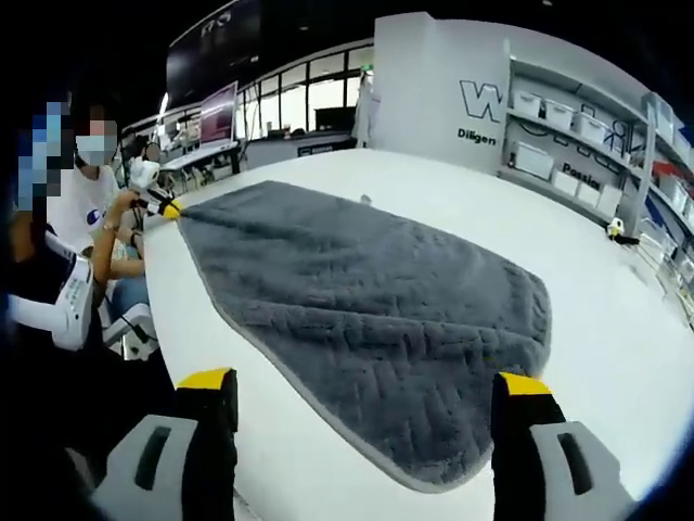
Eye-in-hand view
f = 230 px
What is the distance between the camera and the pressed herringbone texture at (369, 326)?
7.6 in.

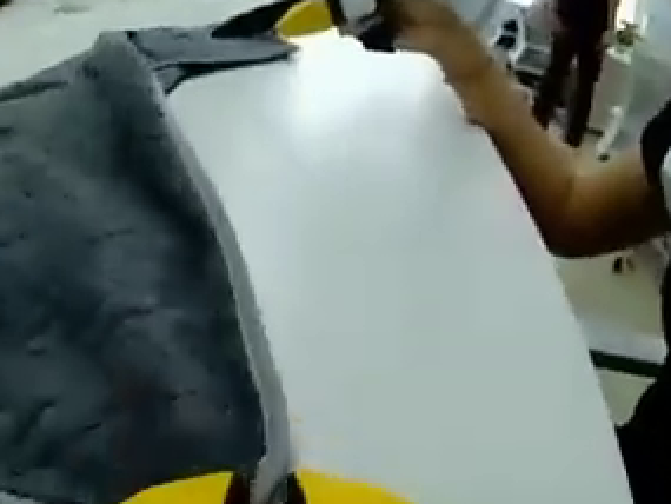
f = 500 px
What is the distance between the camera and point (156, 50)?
20.3 in.

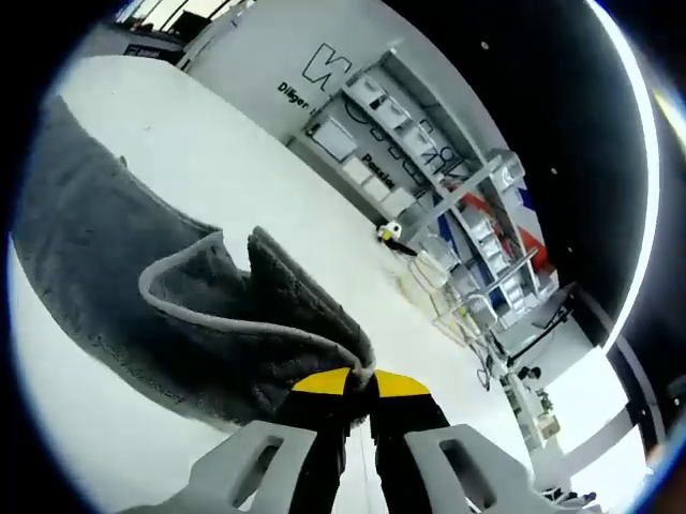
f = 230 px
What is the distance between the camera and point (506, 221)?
95.4 in.

